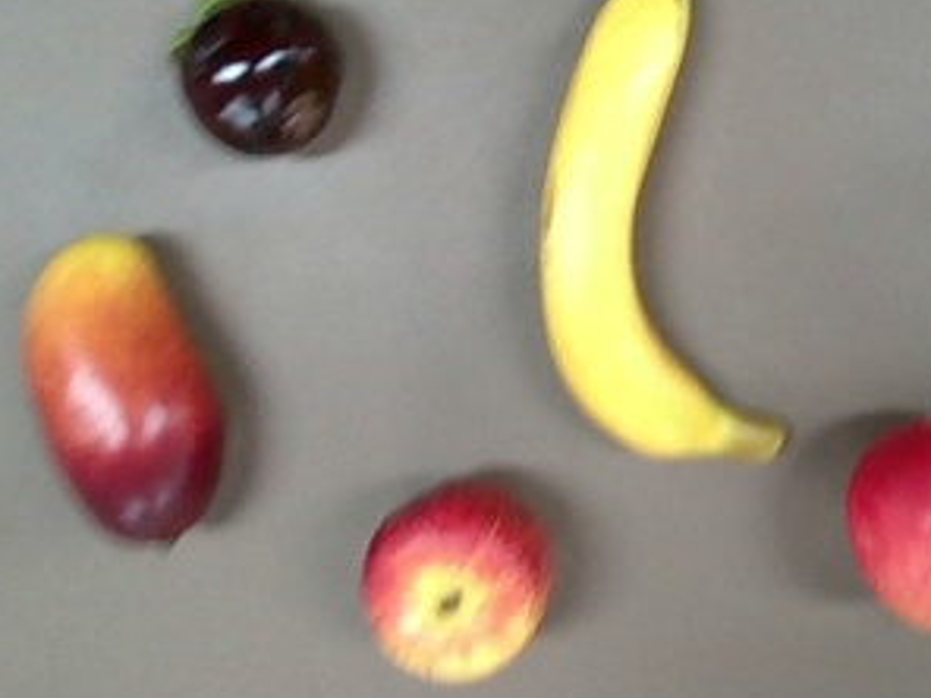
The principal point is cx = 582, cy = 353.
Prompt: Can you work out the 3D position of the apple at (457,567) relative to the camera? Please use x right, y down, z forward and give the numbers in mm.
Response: (-45, 78, 445)

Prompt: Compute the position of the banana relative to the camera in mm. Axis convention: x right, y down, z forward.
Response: (22, 16, 459)

